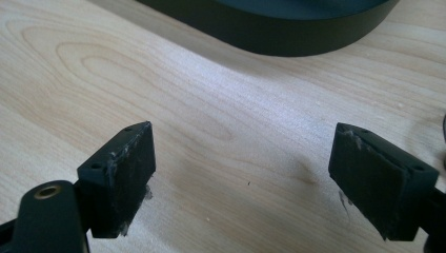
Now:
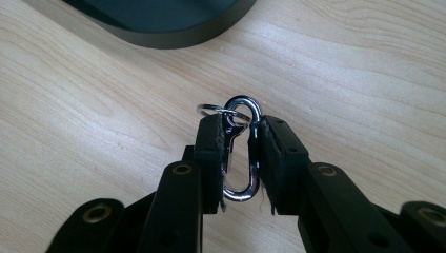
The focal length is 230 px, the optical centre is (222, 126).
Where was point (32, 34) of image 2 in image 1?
[130, 48]
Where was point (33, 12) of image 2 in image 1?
[134, 27]
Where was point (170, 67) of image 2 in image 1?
[304, 77]
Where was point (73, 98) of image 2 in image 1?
[177, 118]
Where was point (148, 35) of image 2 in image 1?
[302, 25]
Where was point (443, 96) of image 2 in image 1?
out of view
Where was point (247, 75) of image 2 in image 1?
[406, 81]
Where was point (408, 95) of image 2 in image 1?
out of view
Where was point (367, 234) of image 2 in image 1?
on the gripper
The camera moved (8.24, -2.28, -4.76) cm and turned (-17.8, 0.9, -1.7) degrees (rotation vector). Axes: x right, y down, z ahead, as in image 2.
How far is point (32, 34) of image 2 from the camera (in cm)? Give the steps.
Same point in image 1: (130, 48)
Lens distortion: small
With the camera's turn undone = (130, 48) rotated by (17.8, -0.9, 1.7) degrees = (113, -49)
Parallax in y = -49 - 34 = -83 px
Pixels from centre = -49 - 126 = -175 px
Depth = (focal length * move down - pixels from centre * move ahead) / parallax = (230 * (-2.28) - (-175) * (-4.76)) / (-83) = (-524.4 - 833) / (-83) = -1357.4 / (-83) = 16.4 cm
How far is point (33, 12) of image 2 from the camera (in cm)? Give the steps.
Same point in image 1: (134, 27)
Lens distortion: small
With the camera's turn undone = (134, 27) rotated by (17.8, -0.9, 1.7) degrees = (115, -79)
Parallax in y = -79 - 12 = -91 px
Pixels from centre = -79 - 126 = -205 px
Depth = (focal length * move down - pixels from centre * move ahead) / parallax = (230 * (-2.28) - (-205) * (-4.76)) / (-91) = (-524.4 - 975.8) / (-91) = -1500.2 / (-91) = 16.5 cm
